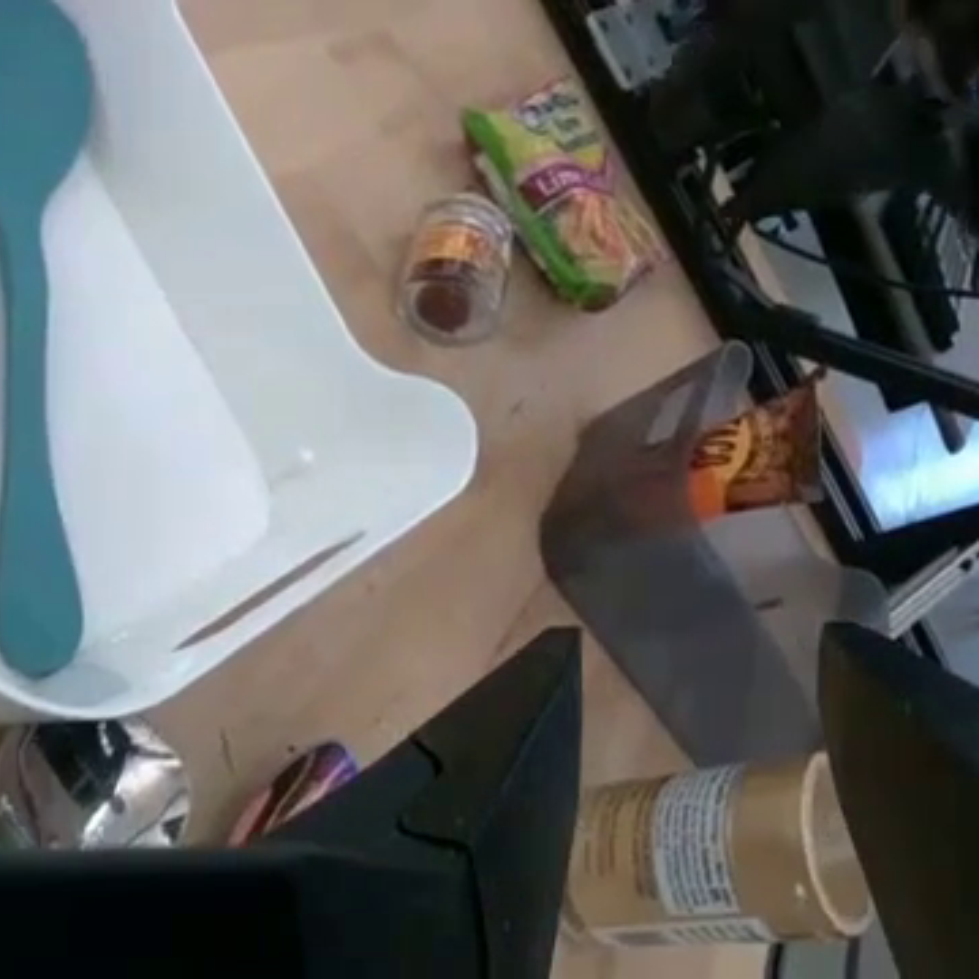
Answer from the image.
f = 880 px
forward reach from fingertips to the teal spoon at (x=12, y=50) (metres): 0.15
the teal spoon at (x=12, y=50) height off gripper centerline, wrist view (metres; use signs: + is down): -0.09
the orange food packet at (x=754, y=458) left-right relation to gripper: right
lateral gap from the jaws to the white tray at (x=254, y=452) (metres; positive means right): -0.12
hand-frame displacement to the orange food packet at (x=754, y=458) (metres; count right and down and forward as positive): (0.05, 0.05, 0.24)
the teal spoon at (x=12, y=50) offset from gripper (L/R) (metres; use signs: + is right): -0.17
